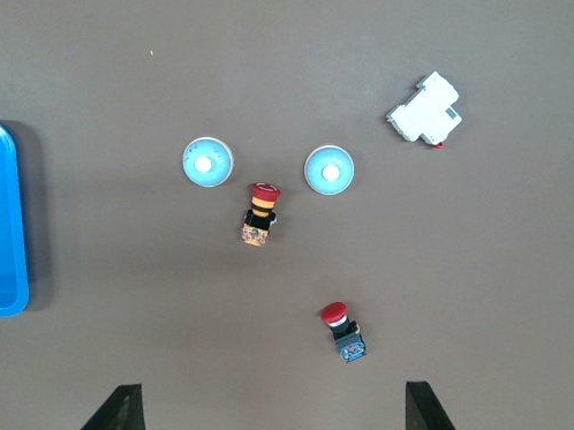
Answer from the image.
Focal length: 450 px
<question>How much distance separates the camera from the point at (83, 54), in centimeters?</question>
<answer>Around 57.1 centimeters.</answer>
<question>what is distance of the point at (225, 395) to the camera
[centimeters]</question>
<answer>The depth is 66.3 centimeters.</answer>
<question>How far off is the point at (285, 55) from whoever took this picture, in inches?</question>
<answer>Approximately 22.1 inches.</answer>
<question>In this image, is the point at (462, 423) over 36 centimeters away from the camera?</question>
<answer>Yes</answer>
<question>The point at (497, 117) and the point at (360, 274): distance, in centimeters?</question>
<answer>Looks like 27.4 centimeters.</answer>
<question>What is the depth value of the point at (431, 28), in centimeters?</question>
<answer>It's roughly 54.8 centimeters from the lens.</answer>
